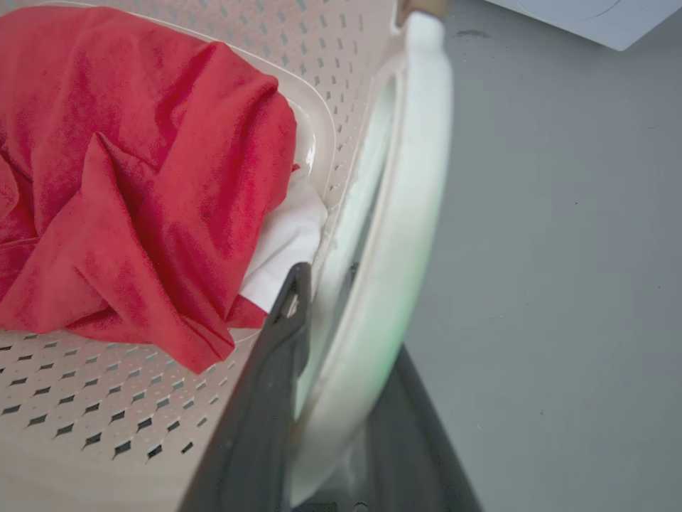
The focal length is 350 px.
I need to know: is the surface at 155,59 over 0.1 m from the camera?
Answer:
Yes
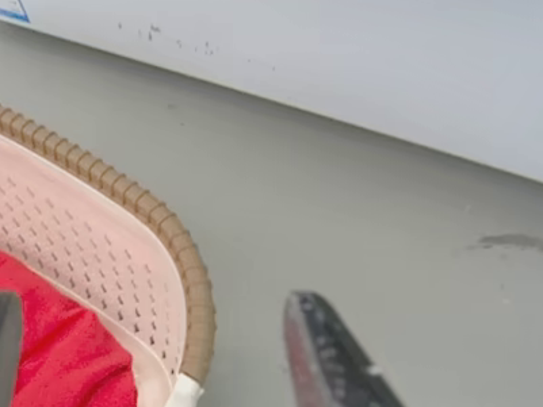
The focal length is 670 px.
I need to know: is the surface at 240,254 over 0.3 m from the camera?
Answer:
Yes
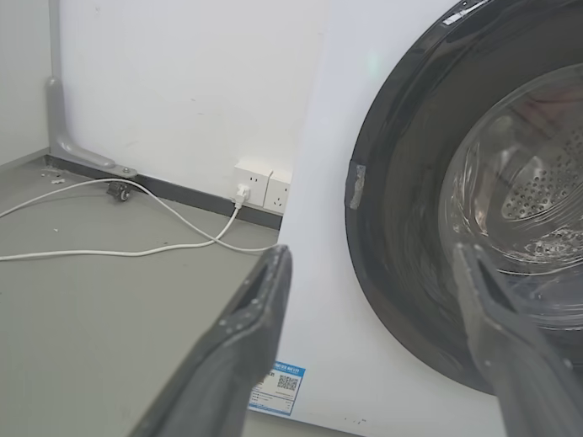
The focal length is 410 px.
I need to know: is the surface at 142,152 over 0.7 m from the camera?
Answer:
Yes
